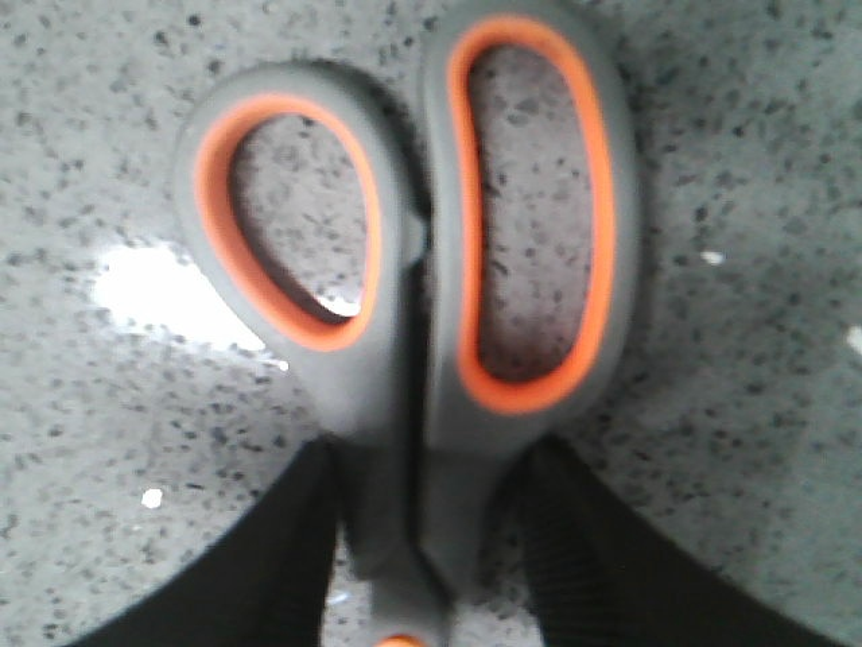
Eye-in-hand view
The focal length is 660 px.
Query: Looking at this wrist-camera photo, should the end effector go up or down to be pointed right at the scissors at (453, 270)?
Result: Up
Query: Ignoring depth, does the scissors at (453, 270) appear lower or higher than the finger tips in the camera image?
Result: Higher
